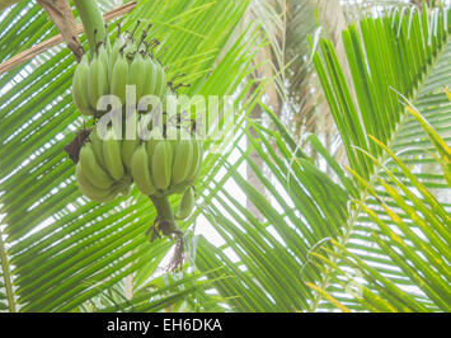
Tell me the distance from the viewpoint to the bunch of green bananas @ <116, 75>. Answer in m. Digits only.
2.11

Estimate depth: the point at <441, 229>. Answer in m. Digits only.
2.57

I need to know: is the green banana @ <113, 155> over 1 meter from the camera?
Yes

